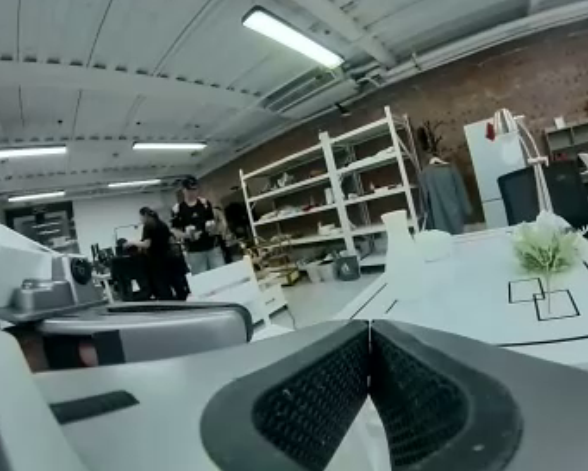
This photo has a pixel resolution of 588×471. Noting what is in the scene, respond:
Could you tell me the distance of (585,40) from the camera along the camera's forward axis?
1184mm

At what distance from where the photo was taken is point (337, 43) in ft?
8.335

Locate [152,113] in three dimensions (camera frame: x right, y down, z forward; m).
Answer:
(-2.144, -1.666, 3.536)

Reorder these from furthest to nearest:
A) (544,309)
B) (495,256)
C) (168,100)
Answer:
(168,100) → (495,256) → (544,309)

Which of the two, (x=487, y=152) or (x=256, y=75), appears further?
(x=256, y=75)

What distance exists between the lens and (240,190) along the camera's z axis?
516.0cm

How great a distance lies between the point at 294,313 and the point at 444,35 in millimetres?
3878

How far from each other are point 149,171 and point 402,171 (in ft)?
16.131

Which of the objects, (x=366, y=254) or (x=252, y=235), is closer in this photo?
(x=366, y=254)

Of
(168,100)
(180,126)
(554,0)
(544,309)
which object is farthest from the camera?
(180,126)

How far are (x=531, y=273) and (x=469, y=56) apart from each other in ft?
10.945

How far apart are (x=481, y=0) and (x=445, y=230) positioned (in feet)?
8.823

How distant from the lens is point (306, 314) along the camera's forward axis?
2.696 meters

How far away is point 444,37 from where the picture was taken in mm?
2384

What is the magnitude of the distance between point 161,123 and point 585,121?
19.033 ft

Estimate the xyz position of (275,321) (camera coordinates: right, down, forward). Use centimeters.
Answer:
(-21.2, 88.1, 274.2)

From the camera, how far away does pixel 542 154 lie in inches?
77.47

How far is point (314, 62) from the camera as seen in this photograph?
284.1cm

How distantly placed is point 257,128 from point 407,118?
2.729m

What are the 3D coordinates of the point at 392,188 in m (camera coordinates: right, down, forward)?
(1.109, -0.523, 2.796)

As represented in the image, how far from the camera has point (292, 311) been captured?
290.8cm

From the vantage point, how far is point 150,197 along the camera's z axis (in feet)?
18.244

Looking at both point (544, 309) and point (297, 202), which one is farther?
point (297, 202)
